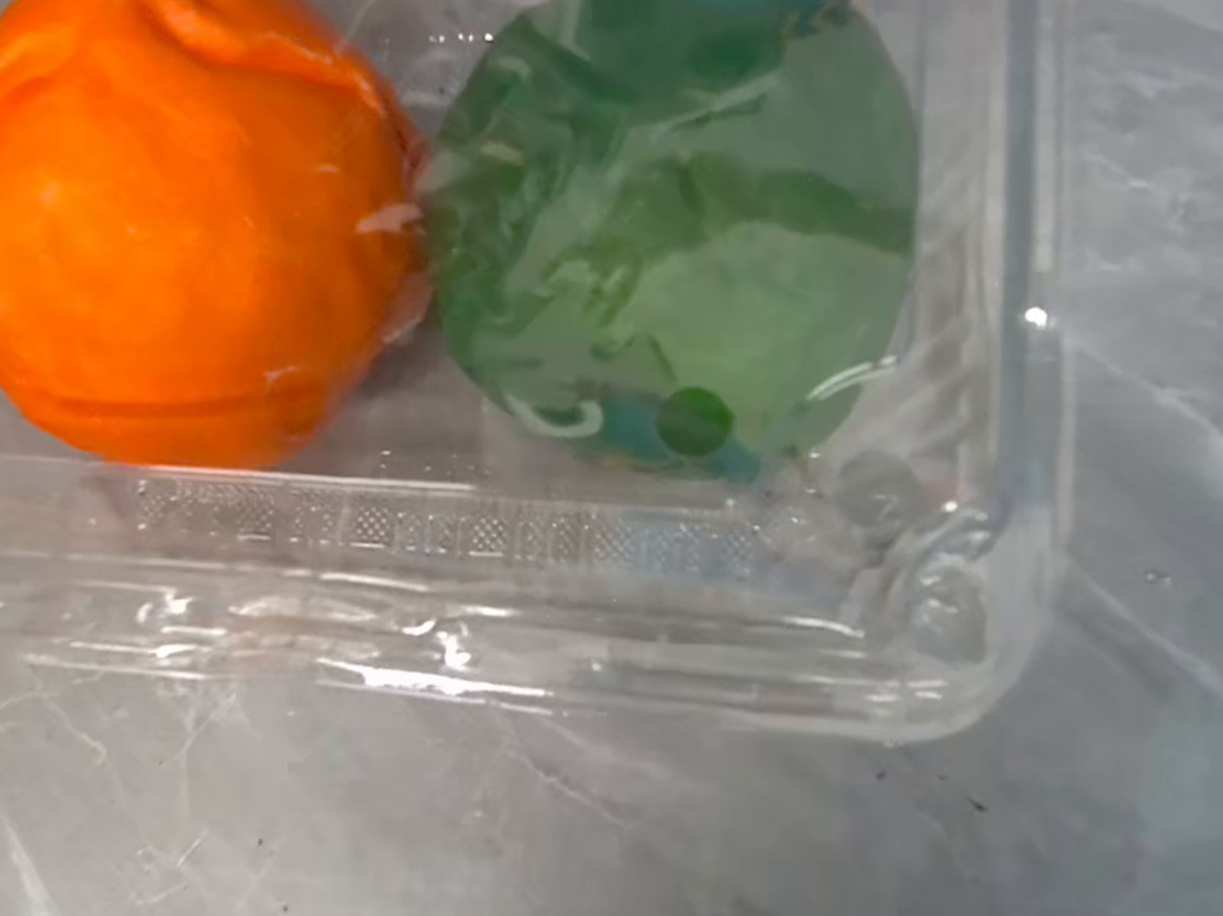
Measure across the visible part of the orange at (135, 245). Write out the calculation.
True span ≈ 6.2 cm
Opposite edges: (8, 392), (328, 26)
Span in pixels = √((328 − 8)² + (392 − 26)²) = 486 px
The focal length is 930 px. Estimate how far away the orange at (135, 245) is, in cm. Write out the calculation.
Distance from the camera = focal length × true span ÷ span in pixels = 930 × 6.2 ÷ 486 = 11.9 cm
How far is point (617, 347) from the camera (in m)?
0.123
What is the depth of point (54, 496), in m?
0.186
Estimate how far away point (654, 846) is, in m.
0.162
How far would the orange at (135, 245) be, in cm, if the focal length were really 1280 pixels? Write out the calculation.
Distance from the camera = focal length × true span ÷ span in pixels = 1280 × 6.2 ÷ 486 = 16.3 cm
